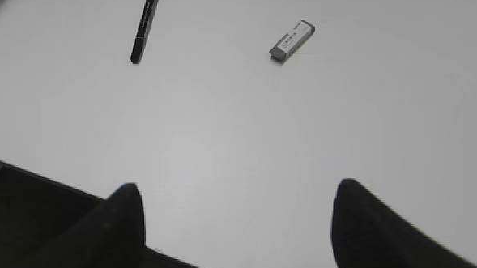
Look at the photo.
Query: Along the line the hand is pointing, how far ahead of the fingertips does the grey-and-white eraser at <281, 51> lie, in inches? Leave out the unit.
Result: 11.7
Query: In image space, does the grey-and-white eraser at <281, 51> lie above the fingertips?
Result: yes
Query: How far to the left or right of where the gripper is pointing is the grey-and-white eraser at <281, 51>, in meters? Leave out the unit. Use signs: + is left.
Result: -0.047
